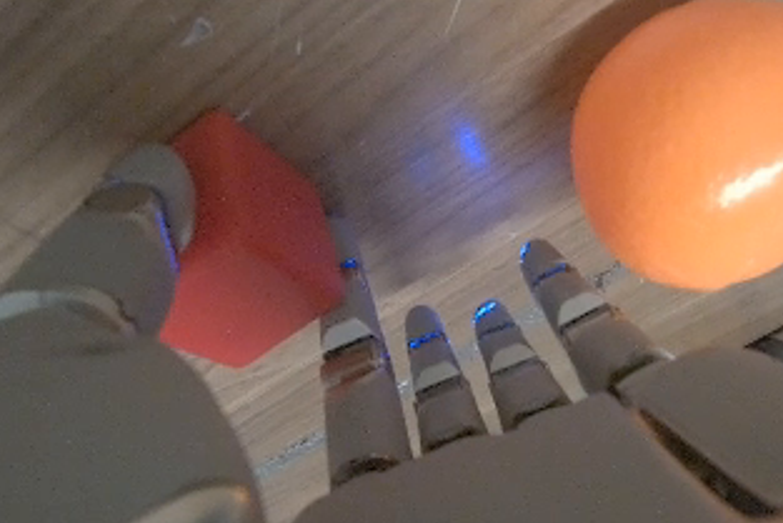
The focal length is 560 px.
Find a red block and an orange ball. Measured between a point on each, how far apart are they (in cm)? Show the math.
Red block: pixel (246, 238), depth: about 12.0 cm
Orange ball: pixel (716, 138), depth: about 12.8 cm
Gap in the image plane: about 10.7 cm
Depth gap = 12.8 - 12.0 = 0.8 cm
Distance = sqrt(gap in the image plane^2 + depth gap^2) = sqrt(10.7^2 + 0.8^2) = 10.7 cm
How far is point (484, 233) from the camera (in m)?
0.221
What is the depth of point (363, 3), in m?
0.132
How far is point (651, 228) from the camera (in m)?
0.143
